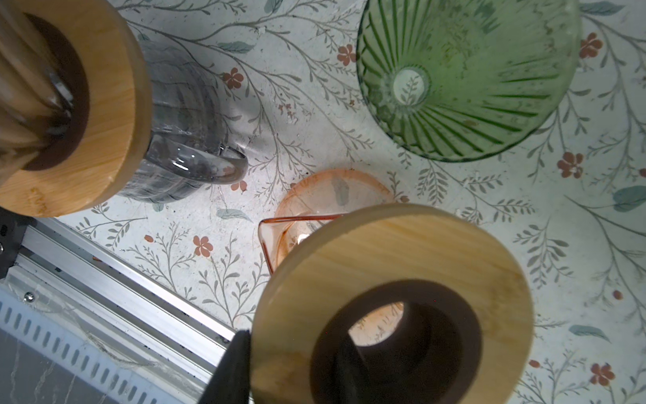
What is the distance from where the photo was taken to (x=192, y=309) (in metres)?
0.231

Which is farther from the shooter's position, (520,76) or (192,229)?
(192,229)

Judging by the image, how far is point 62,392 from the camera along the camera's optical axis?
0.794 ft

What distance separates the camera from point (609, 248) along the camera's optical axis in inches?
8.89

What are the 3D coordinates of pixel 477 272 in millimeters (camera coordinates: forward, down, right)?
(89, 20, 47)

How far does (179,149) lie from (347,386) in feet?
0.394

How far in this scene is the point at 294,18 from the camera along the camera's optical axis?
0.192 meters

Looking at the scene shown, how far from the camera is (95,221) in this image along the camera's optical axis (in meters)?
0.216

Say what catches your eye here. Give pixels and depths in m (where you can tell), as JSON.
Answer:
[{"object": "wooden collar", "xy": [391, 251], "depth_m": 0.082}, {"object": "green dripper", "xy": [469, 57]}, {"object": "pink dripper", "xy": [334, 193], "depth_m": 0.214}]

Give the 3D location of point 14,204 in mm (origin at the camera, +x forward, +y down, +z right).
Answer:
(104, 1, -139)

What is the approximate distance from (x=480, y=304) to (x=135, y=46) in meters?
0.159

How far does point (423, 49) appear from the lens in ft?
0.652

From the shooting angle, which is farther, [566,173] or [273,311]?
[566,173]

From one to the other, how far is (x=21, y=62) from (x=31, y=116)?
16 millimetres

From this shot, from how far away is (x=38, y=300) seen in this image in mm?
224

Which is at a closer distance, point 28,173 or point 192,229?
point 28,173

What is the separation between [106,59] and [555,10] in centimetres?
19.5

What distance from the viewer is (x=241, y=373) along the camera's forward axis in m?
0.072
